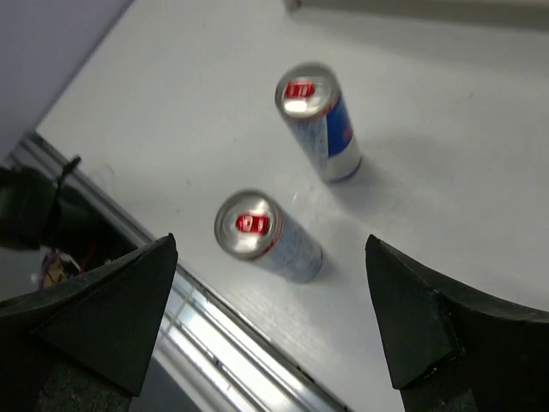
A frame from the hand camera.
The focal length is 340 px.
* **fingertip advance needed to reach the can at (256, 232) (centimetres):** 5.8
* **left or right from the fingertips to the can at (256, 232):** left
